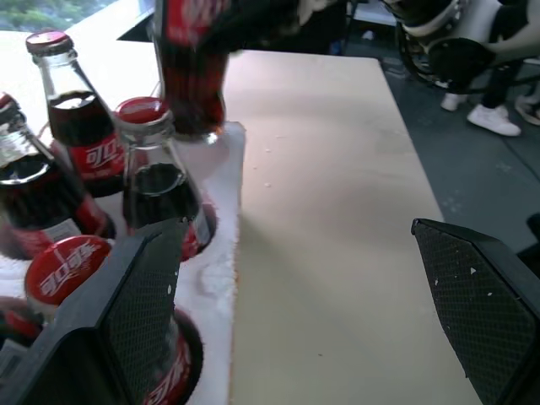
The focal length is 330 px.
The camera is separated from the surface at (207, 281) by 189mm.
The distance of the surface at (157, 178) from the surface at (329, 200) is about 229mm.
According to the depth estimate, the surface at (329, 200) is 370mm from the camera.
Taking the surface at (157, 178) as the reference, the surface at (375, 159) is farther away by 248mm.
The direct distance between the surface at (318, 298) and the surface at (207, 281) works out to 130mm.
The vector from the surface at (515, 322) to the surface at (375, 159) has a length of 385mm.
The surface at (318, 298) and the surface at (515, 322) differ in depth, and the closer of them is the surface at (515, 322).
